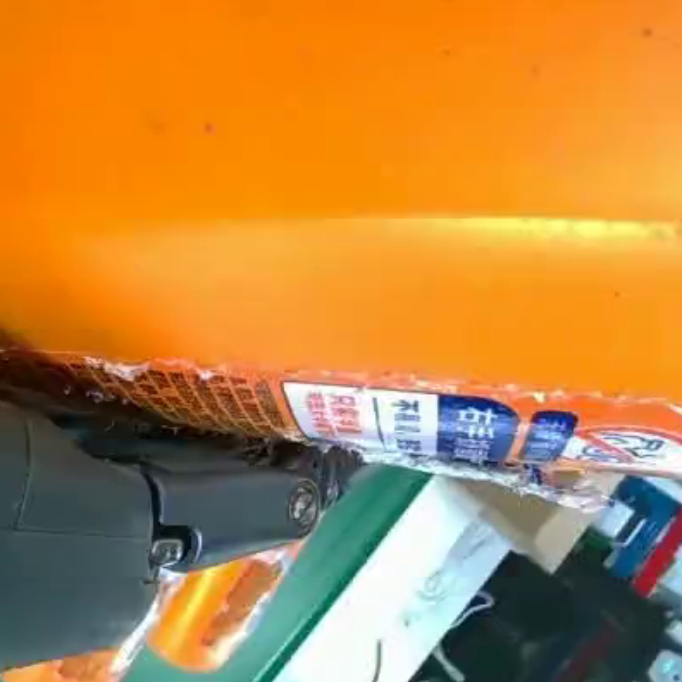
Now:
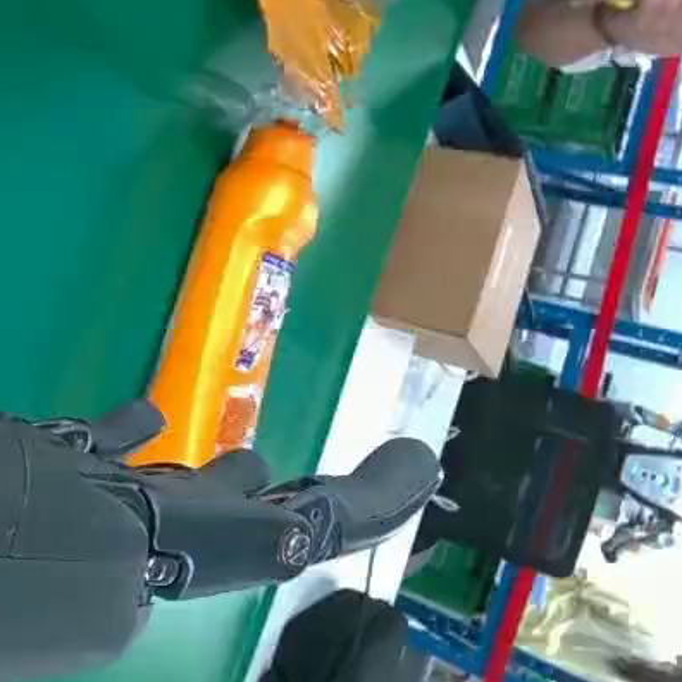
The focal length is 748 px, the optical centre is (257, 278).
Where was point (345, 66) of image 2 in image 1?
hidden
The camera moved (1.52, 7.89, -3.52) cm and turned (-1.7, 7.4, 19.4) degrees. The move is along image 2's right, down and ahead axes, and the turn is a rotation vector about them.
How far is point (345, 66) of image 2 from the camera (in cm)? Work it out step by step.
In image 1: hidden, so can't triangulate
Estimated depth ≈ 63.7 cm
